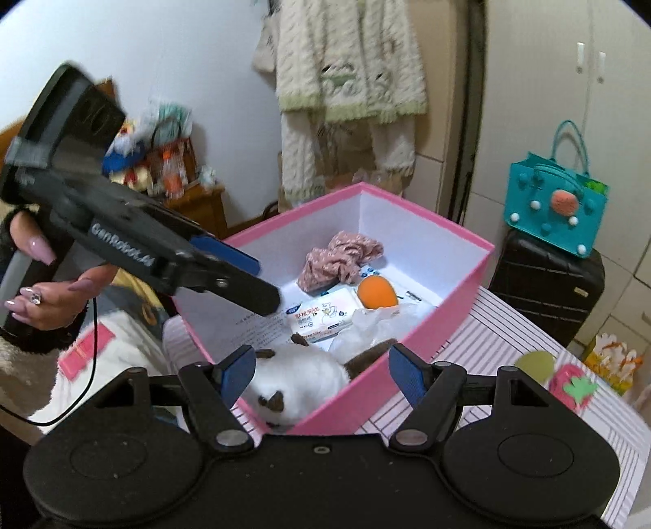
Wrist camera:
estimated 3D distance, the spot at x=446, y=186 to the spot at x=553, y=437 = 128.6 cm
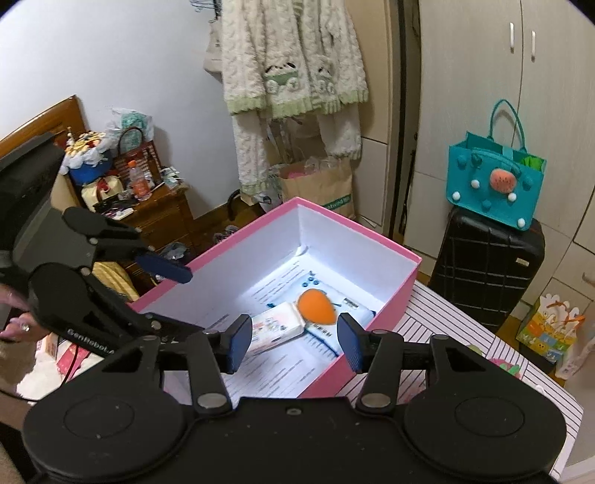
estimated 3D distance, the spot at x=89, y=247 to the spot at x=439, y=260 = 92.9 cm
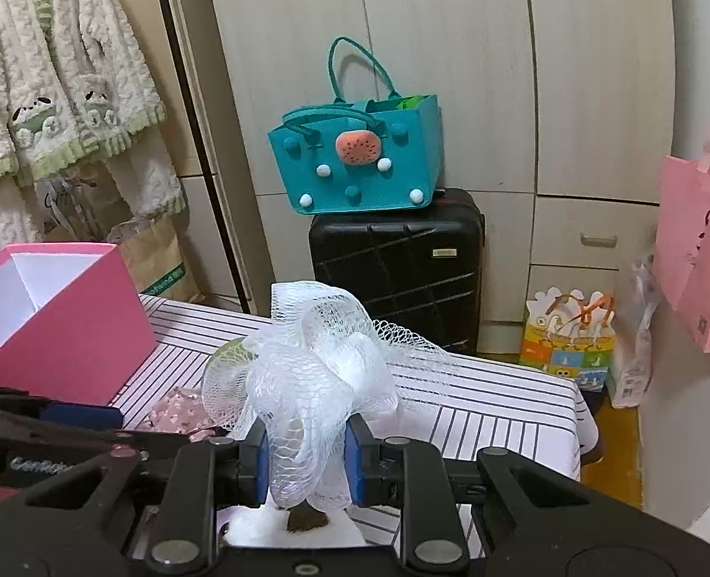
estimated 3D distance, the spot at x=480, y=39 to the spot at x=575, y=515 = 93.8 cm
